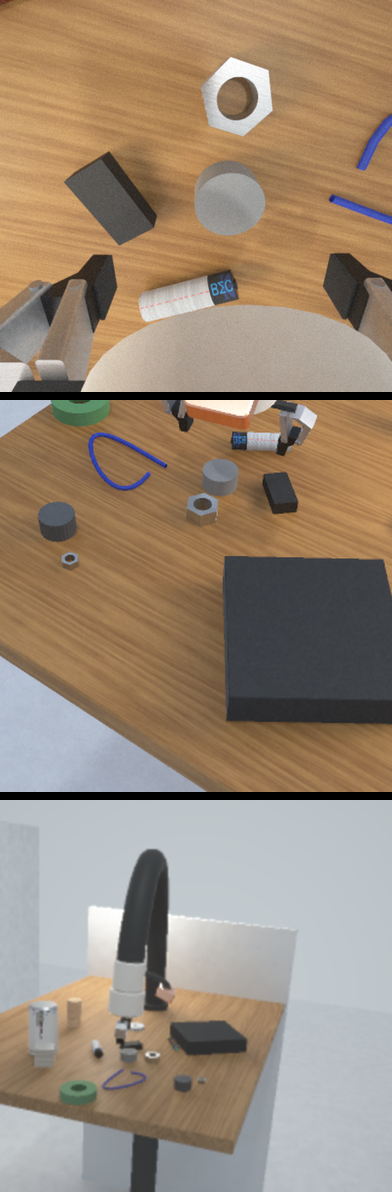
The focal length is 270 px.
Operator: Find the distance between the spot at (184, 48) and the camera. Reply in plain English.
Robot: Roughly 13.5 cm.
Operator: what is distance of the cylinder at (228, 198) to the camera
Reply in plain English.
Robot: Looks like 14.9 cm.
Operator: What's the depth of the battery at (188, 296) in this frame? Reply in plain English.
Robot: Estimated at 18.6 cm.
